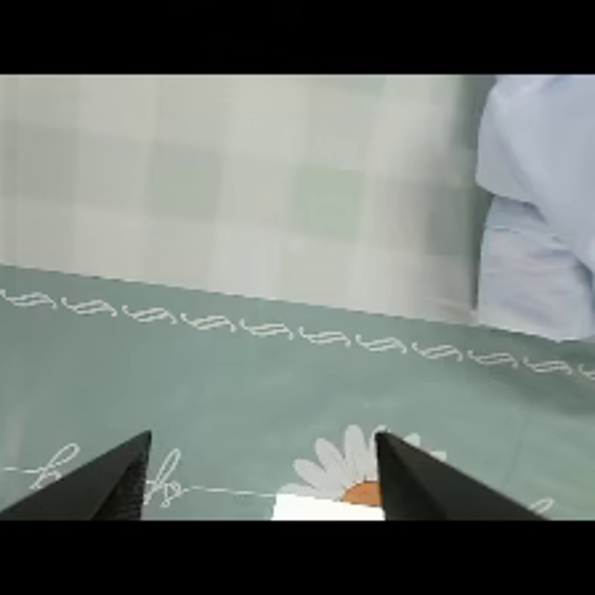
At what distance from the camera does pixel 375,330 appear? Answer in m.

0.375 meters

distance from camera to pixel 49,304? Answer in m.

0.361 meters

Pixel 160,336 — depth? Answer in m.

0.370 meters

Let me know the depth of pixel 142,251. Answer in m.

0.354 meters

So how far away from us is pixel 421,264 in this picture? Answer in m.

0.362 meters

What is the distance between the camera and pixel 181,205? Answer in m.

0.346 meters

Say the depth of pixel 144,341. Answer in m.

0.371 meters

